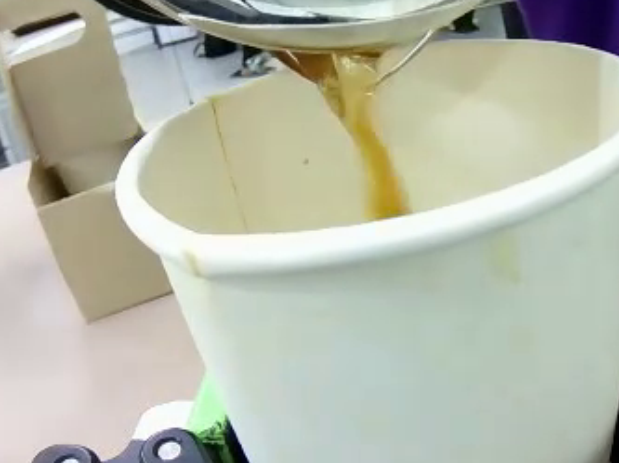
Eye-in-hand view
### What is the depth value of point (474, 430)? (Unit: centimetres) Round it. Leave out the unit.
9

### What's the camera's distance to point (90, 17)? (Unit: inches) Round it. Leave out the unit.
18

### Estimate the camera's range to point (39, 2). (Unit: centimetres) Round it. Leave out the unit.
45

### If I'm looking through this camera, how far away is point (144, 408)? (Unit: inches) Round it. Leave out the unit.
14

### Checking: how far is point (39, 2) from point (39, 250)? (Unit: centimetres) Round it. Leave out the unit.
23

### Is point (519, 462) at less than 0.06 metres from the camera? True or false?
False

